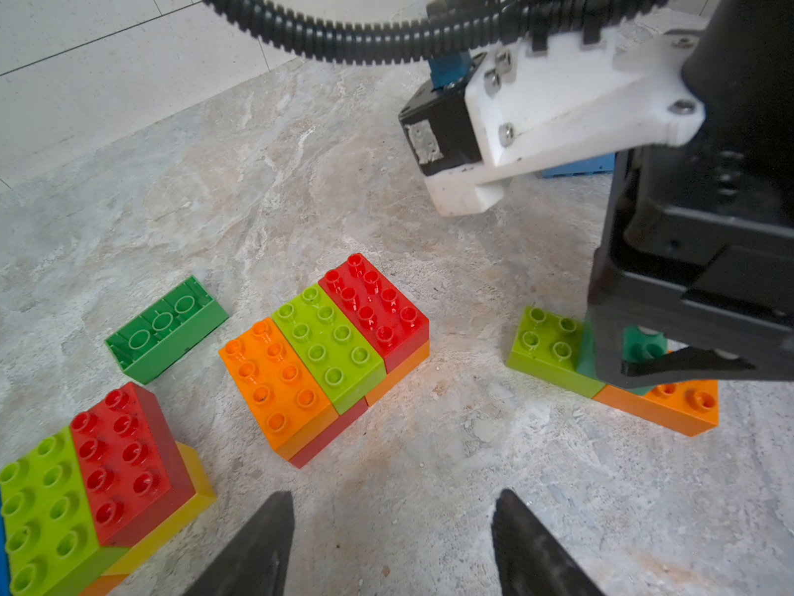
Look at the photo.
Operator: Along its longest axis, how long is the orange brick @ (x=289, y=404)? Report lengths in centimetres. Tell me briefly.
Robot: around 6.4 cm
